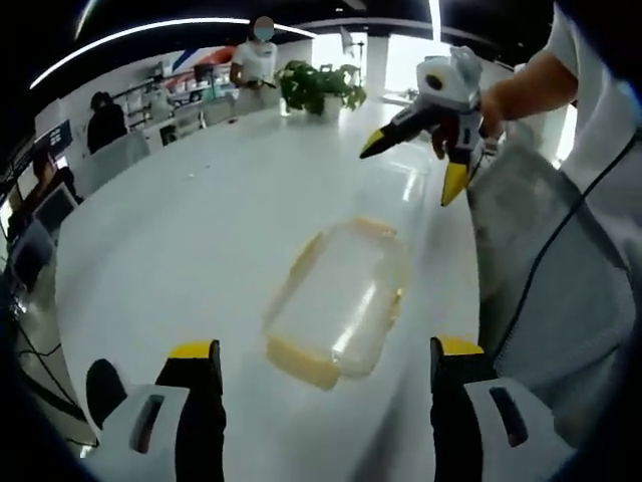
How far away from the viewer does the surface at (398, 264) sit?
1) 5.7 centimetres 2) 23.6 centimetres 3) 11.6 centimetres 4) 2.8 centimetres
2) 23.6 centimetres
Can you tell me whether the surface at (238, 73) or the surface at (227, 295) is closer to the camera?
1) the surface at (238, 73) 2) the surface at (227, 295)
2) the surface at (227, 295)
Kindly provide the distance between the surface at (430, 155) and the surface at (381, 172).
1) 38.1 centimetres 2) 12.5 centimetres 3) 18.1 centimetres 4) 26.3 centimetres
4) 26.3 centimetres
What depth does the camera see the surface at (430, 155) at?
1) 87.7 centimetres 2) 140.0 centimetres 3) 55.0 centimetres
3) 55.0 centimetres
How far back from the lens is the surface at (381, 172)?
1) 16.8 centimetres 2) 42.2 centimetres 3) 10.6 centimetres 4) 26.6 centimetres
2) 42.2 centimetres
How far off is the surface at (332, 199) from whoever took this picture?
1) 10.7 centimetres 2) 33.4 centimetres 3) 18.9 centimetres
2) 33.4 centimetres
